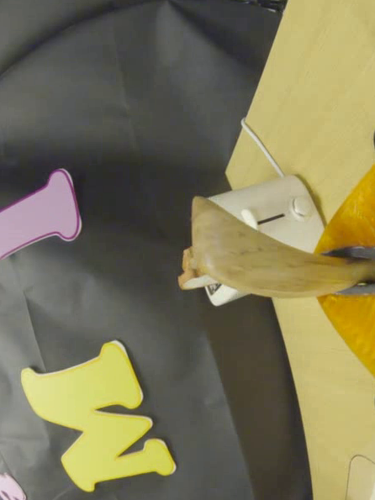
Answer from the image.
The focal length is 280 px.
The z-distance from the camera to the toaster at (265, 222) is 28.7 cm.
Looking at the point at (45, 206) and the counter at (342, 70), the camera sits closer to the counter at (342, 70).
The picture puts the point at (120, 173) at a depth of 51.6 cm.
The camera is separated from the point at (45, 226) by 46.8 cm.
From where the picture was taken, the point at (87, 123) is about 49.5 cm away.
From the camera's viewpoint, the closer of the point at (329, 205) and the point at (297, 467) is the point at (329, 205).
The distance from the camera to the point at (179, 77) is 51.2 cm.
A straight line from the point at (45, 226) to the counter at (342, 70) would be 57.5 cm long.
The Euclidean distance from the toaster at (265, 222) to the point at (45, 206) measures 45.2 cm.
